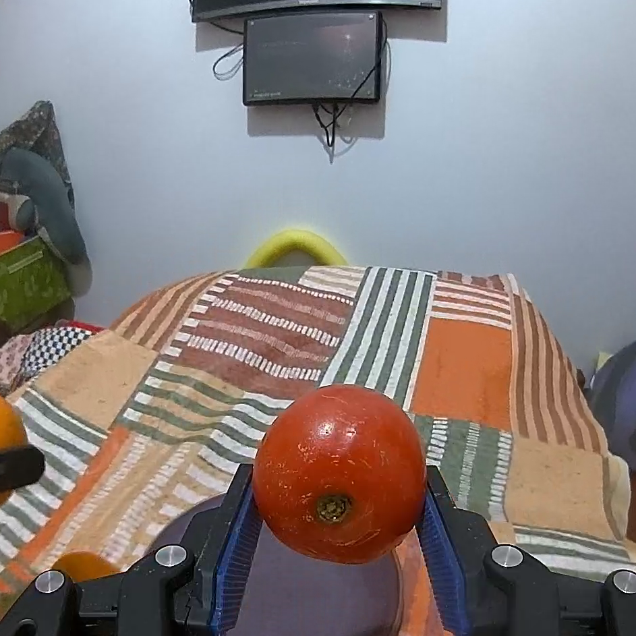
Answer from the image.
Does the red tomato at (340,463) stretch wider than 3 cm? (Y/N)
Y

